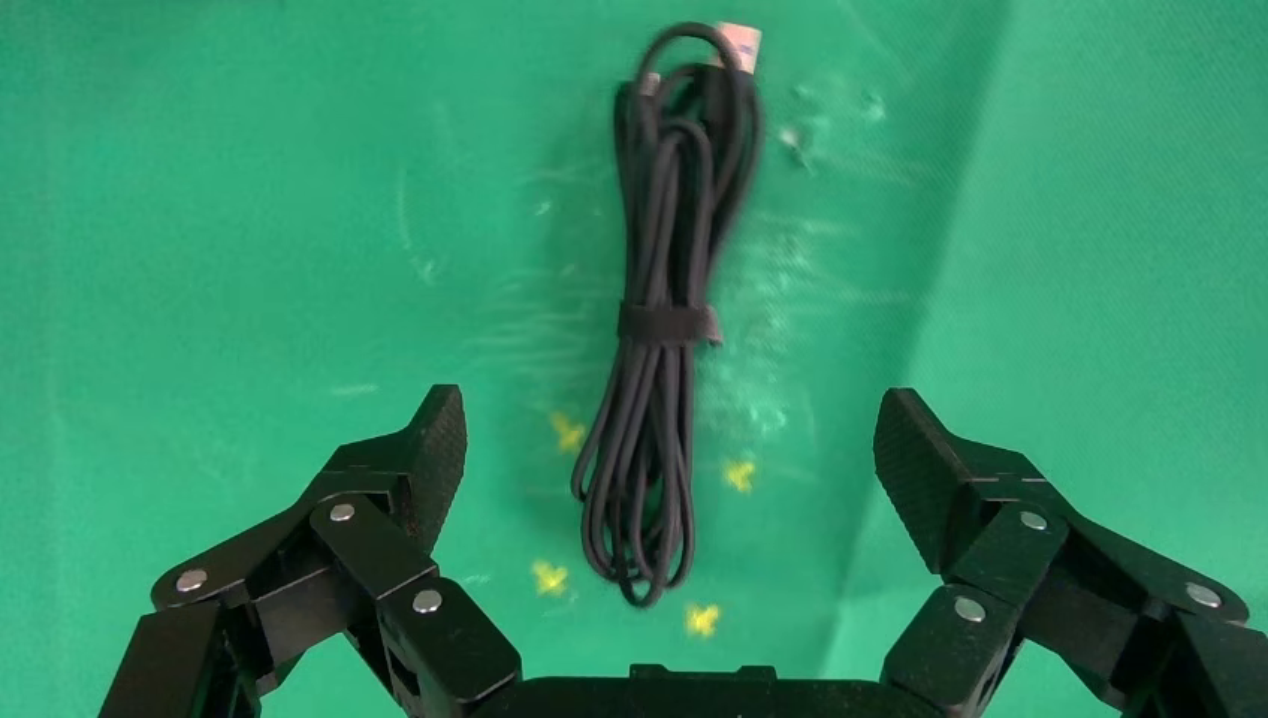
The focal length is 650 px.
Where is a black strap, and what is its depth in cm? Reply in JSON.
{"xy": [654, 325], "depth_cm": 21.5}
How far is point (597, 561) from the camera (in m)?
0.240
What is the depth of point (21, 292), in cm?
26.6
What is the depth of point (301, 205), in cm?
24.6
